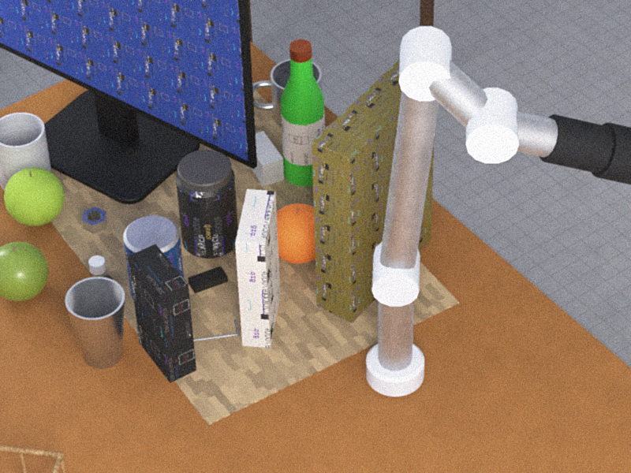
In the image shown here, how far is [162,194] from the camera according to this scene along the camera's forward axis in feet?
9.078

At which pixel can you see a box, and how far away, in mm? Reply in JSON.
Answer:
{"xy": [162, 312], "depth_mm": 2419}

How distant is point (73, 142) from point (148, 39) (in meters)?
0.281

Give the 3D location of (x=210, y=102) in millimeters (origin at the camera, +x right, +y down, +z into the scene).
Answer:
(-142, -181, 2621)

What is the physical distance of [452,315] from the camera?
101.91 inches

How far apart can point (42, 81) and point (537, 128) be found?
213.7cm

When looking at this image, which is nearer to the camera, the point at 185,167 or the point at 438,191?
the point at 185,167

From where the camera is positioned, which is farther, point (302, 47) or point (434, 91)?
point (302, 47)

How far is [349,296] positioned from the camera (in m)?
2.546

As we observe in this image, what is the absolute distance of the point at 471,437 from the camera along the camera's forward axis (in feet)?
7.999

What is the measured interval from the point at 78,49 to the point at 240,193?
305 mm

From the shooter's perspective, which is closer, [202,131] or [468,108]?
[468,108]

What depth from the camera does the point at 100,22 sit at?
266.4cm

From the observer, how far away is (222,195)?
259.2 centimetres

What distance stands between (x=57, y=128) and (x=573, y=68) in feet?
5.075

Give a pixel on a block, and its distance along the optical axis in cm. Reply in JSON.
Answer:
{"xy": [267, 161], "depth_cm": 275.1}

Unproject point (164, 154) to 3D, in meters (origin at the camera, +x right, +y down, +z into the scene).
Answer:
(-0.218, -0.119, 2.813)

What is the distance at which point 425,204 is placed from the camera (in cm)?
262.2

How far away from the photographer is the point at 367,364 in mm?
2487
